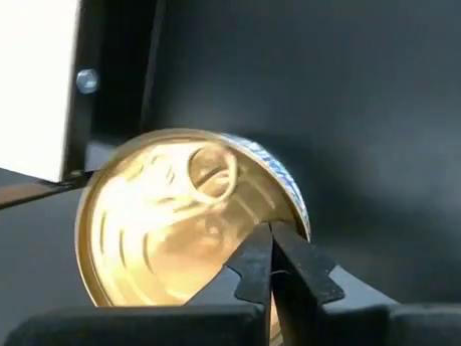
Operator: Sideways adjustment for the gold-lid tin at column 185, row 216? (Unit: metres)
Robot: It's 0.030 meters left.
